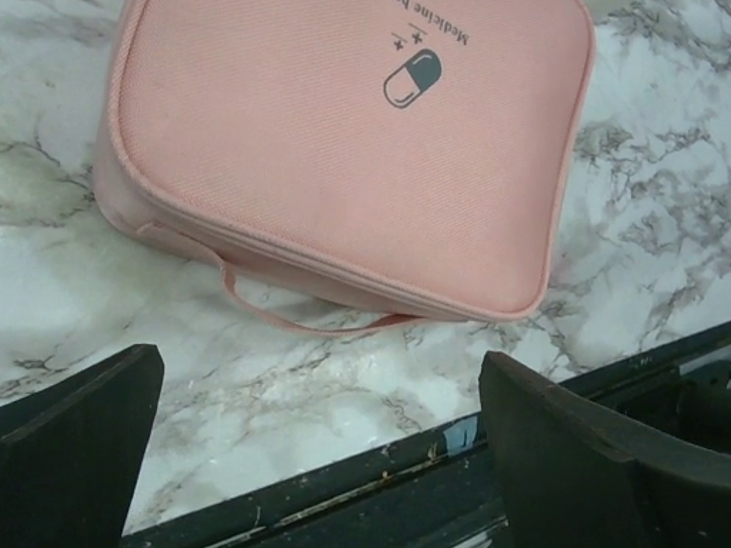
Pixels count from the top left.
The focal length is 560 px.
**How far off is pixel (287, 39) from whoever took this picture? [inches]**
roughly 9.6 in

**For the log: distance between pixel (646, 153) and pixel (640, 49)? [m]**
roughly 0.101 m

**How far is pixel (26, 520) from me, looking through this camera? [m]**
roughly 0.084 m

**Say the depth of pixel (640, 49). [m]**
roughly 0.563 m

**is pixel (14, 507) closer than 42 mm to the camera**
nope

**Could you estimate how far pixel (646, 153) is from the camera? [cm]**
roughly 56.3 cm

